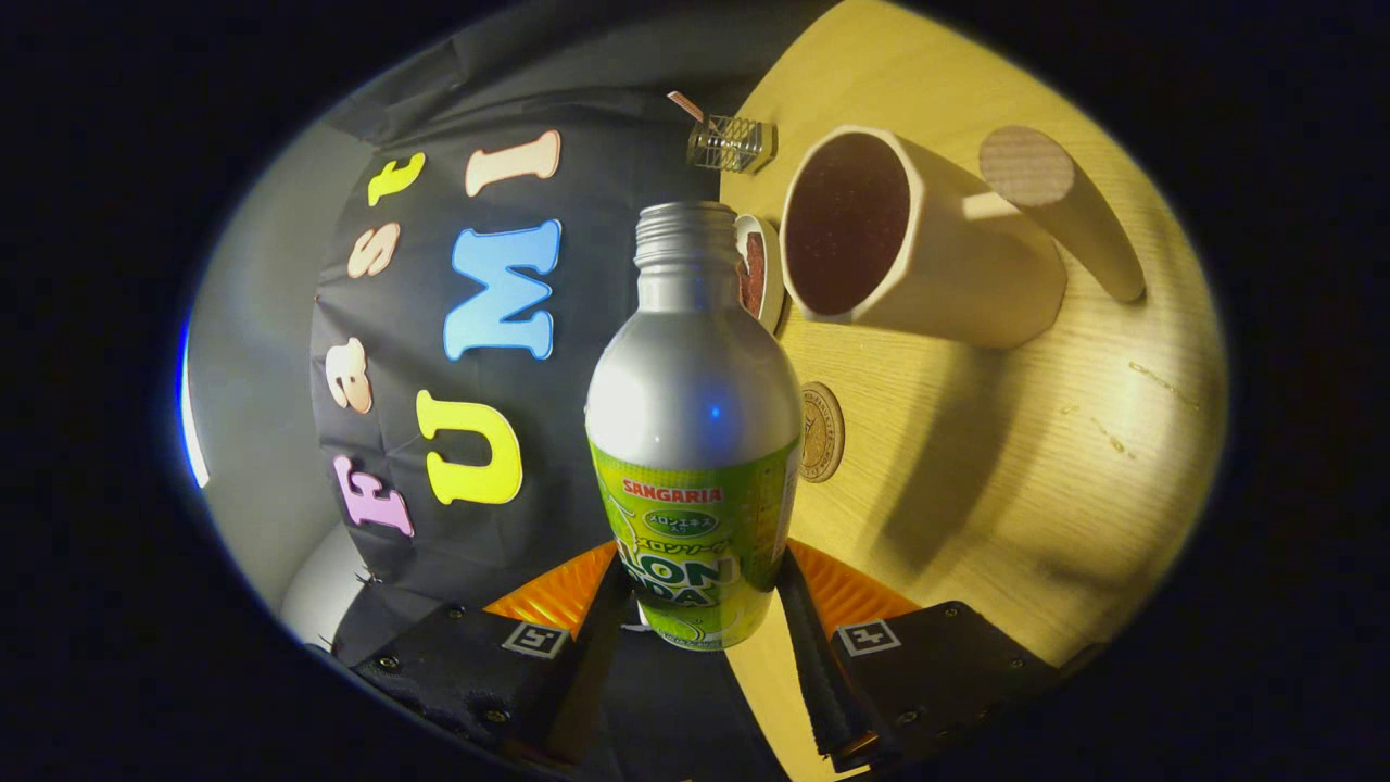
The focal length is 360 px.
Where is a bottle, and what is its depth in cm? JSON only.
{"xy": [692, 411], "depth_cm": 8.0}
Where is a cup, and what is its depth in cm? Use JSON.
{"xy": [982, 294], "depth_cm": 8.5}
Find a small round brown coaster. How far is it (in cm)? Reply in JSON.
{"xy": [822, 449], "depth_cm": 30.8}
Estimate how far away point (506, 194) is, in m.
0.600
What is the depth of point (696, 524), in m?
0.089
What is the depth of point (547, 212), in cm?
63.3
